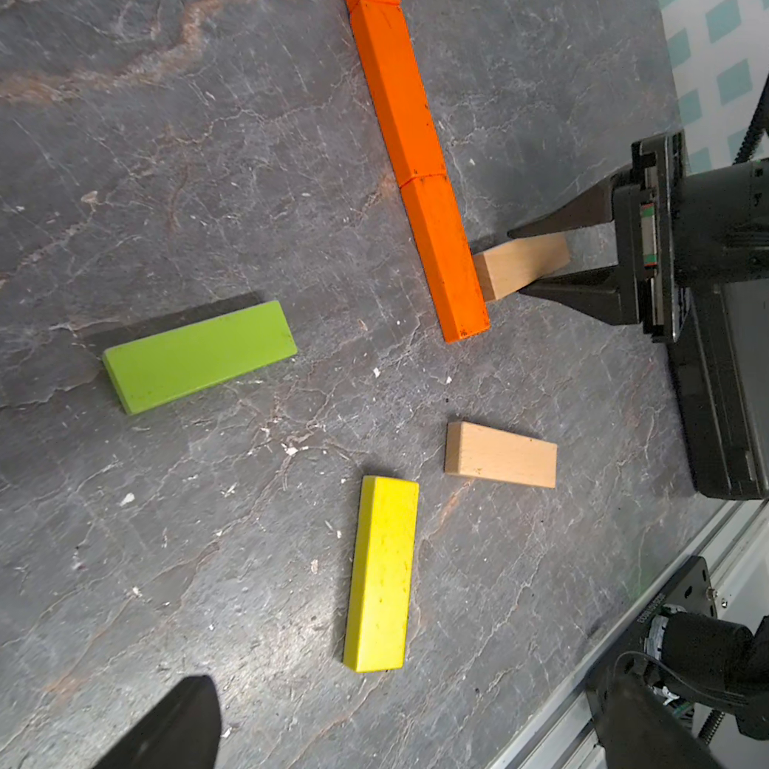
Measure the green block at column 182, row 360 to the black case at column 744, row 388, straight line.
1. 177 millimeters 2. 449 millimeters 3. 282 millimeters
2
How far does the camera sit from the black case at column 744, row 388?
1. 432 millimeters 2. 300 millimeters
1
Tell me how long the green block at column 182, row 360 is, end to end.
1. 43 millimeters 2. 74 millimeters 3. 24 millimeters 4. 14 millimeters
2
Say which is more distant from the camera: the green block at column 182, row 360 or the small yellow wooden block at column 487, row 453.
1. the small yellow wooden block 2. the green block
1
